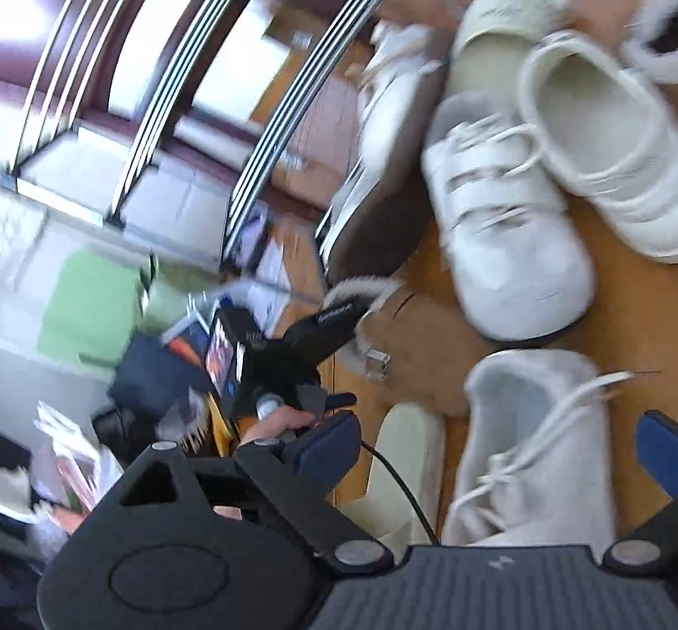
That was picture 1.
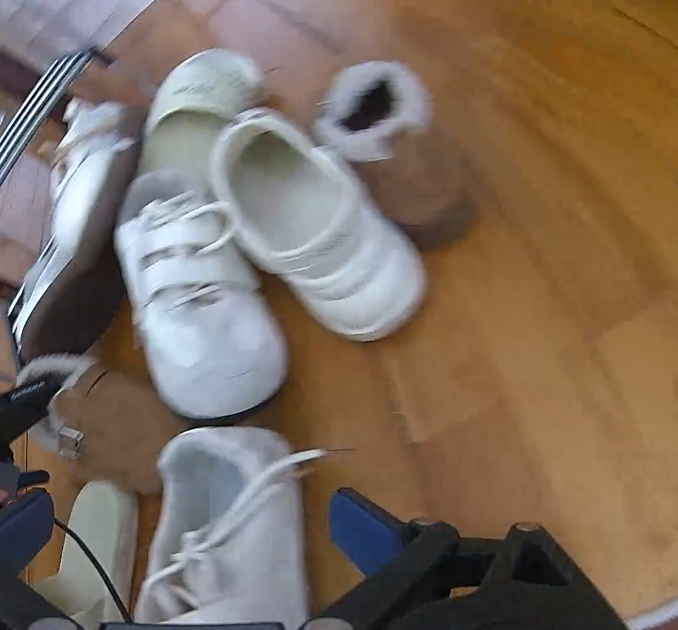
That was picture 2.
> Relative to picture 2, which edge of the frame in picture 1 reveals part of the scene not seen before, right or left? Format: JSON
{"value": "left"}
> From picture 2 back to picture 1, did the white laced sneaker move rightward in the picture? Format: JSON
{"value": "yes"}
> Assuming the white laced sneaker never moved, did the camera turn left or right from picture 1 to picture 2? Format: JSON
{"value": "right"}
